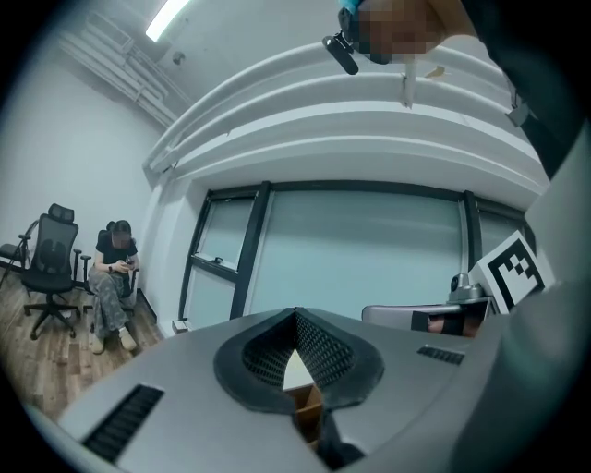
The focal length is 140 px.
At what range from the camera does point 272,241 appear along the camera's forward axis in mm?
1158

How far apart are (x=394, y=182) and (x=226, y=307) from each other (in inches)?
69.41

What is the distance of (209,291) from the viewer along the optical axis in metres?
1.310

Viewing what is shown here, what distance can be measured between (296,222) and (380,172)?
28.01 inches

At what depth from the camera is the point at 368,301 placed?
2.613 ft

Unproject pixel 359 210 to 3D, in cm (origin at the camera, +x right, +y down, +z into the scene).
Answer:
(46.3, -19.6, 95.3)

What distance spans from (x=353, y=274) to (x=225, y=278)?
1094mm

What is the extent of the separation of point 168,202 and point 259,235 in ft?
5.230

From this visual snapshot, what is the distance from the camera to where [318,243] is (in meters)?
1.014

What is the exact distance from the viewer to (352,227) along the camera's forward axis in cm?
94.6

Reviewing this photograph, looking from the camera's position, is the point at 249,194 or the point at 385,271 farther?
the point at 249,194

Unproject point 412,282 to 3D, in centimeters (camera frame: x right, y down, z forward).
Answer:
(74.4, 28.9, 71.9)

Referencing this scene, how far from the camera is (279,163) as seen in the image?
3.070 ft

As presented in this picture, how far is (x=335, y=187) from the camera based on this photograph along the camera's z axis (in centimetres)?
102.6

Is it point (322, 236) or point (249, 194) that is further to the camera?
point (249, 194)

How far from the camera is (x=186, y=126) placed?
0.813 meters

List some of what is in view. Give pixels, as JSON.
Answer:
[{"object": "container", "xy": [306, 399]}, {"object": "seated person", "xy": [114, 283]}]

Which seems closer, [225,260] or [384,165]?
[384,165]
